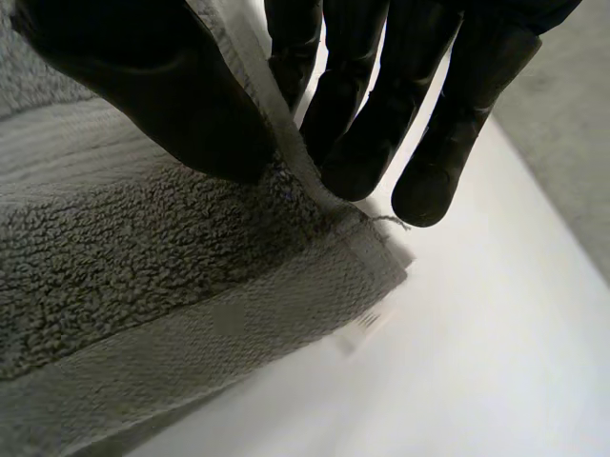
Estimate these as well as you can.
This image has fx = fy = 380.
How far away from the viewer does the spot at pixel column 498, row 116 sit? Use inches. 22.0 in
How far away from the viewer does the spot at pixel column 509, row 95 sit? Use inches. 21.4 in
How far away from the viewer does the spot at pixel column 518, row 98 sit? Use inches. 21.1 in
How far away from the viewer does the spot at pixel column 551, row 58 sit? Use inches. 19.6 in
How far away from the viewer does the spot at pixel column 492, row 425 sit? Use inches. 11.9 in
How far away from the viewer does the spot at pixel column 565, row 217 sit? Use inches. 20.8 in
